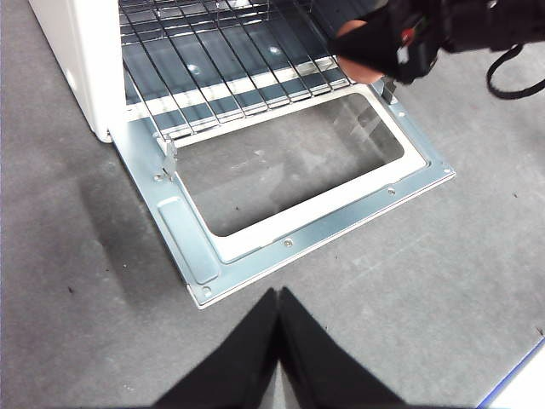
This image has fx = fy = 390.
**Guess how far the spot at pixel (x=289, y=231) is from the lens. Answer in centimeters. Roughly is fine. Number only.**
32

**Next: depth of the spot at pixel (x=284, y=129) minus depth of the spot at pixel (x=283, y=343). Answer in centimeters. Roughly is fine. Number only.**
32

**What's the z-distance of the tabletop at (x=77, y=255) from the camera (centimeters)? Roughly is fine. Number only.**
30

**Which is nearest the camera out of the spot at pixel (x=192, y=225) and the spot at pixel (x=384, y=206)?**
spot at pixel (x=192, y=225)

